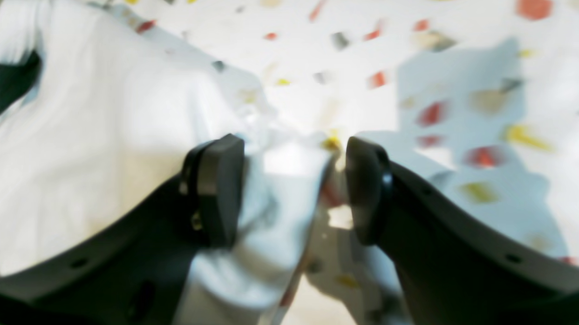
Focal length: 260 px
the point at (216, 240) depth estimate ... 89 millimetres
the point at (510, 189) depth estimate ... 94 millimetres
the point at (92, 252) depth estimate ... 56 millimetres
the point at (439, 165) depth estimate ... 104 millimetres
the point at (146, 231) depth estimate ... 64 millimetres
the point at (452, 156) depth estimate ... 102 millimetres
